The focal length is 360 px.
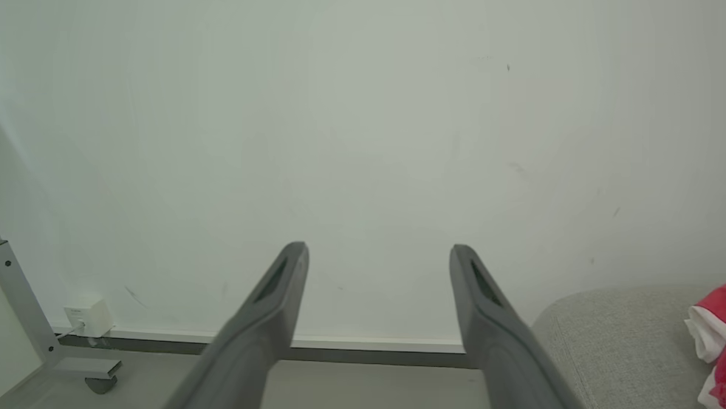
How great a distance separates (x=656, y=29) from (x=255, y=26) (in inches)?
23.99

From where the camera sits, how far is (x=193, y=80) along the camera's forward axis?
0.679 meters

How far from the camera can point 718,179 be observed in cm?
52.0

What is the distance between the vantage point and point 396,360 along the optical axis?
0.776 meters

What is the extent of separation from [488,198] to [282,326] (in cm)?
58.6

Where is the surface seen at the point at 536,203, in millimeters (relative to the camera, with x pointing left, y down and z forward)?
(-298, -1, 602)

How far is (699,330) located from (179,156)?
0.820m

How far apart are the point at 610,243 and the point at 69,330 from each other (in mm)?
1276

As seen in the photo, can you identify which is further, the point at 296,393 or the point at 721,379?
the point at 296,393

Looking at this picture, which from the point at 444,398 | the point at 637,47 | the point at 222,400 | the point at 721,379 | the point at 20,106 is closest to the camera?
the point at 222,400

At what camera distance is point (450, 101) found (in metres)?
0.585

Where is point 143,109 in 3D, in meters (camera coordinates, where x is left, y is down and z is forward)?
(0.424, -0.182, 0.721)

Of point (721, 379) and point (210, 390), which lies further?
point (721, 379)

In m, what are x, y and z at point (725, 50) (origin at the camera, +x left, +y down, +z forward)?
(-0.509, -0.219, 0.468)

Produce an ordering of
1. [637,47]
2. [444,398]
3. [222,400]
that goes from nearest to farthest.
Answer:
[222,400] < [637,47] < [444,398]

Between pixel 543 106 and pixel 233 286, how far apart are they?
2.347 feet

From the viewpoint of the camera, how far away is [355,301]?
2.469 feet

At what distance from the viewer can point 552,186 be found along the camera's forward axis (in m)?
0.586

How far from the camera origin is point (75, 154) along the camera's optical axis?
2.602 feet

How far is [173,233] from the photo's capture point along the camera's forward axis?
2.629 feet

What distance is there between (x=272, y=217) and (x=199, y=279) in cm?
26.1

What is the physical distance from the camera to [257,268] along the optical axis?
781 millimetres

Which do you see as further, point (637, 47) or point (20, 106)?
point (20, 106)
